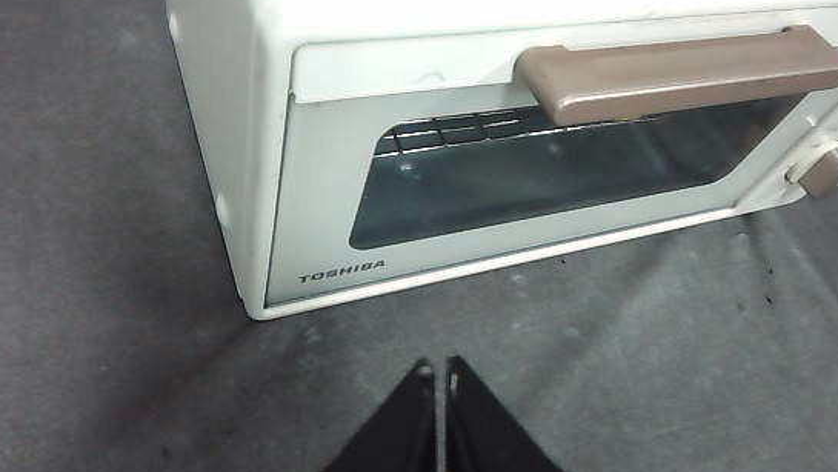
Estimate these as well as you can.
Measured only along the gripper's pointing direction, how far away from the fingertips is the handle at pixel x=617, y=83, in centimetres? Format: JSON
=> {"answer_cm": 10.8}
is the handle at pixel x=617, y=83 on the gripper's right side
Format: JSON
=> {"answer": true}
